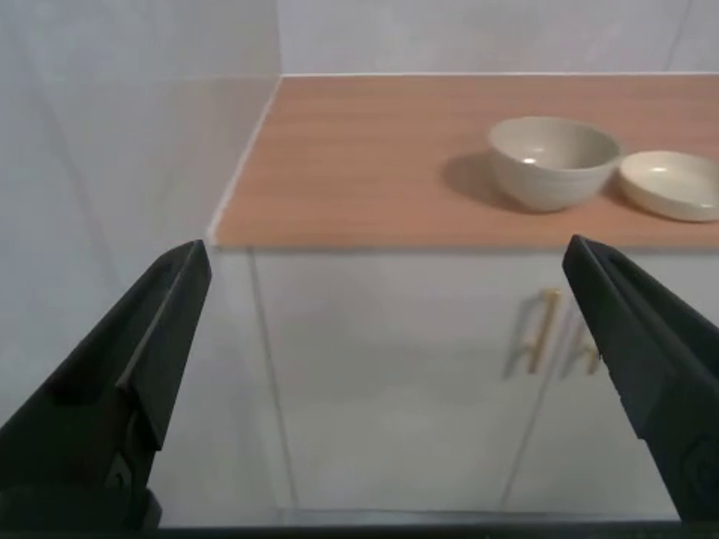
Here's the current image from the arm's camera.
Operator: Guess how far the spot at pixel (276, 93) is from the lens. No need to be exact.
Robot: ~34 inches
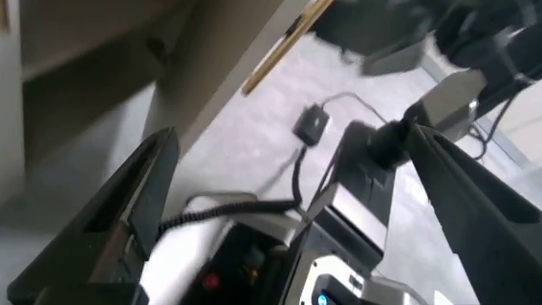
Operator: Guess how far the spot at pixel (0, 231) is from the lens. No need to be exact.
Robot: ~24 inches
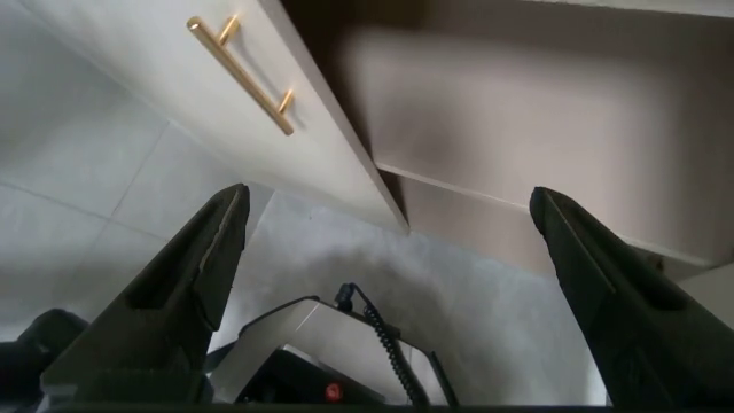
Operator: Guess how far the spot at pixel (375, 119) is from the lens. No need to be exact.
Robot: ~22 inches
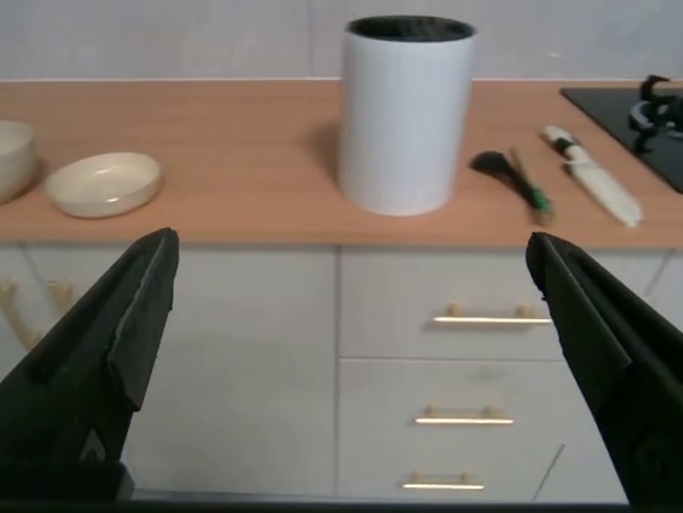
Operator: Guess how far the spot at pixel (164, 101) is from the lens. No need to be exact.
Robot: ~34 inches
